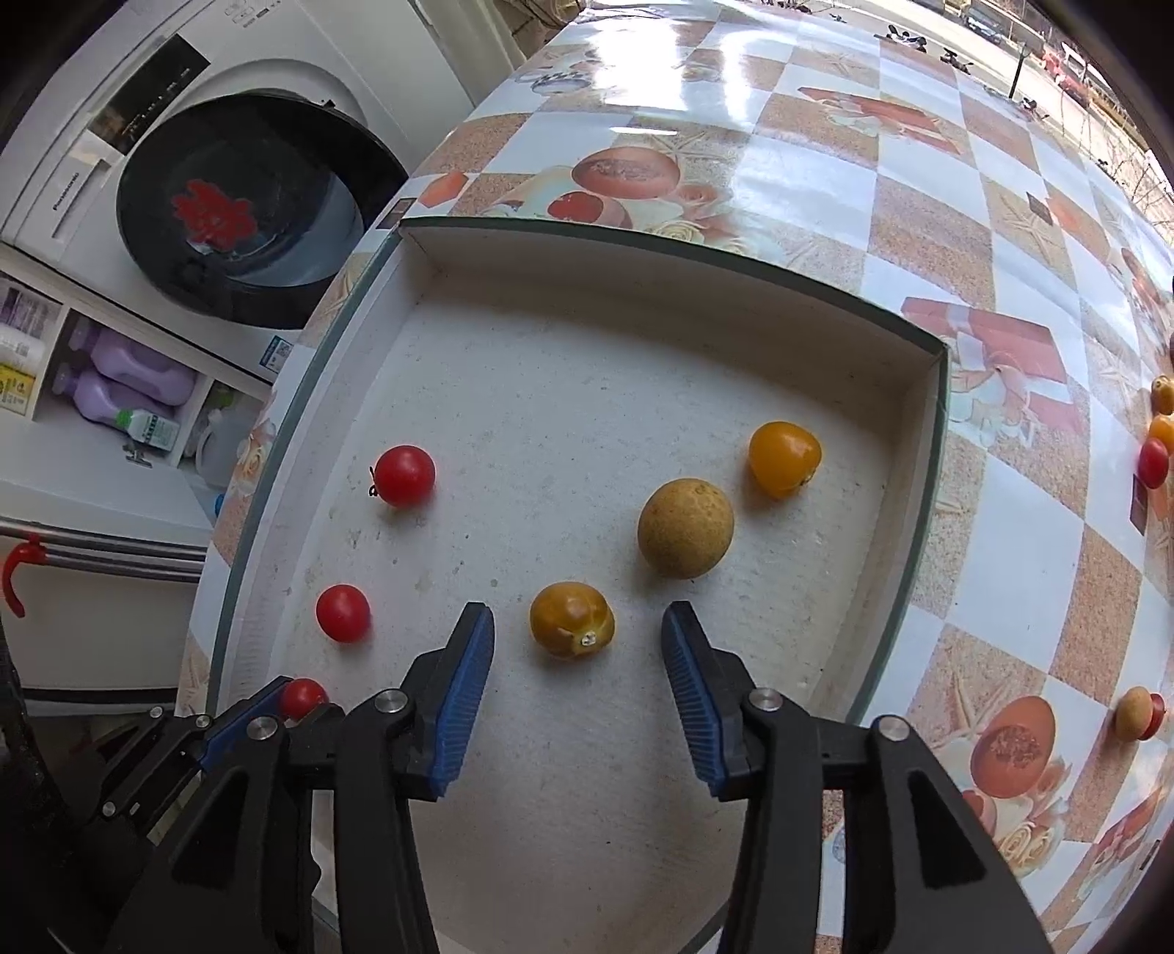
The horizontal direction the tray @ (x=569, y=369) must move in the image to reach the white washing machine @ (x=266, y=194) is left.
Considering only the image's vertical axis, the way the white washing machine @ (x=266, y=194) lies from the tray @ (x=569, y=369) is up.
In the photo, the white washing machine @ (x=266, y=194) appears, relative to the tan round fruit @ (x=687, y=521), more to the left.
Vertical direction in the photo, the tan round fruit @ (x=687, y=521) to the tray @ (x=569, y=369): up.
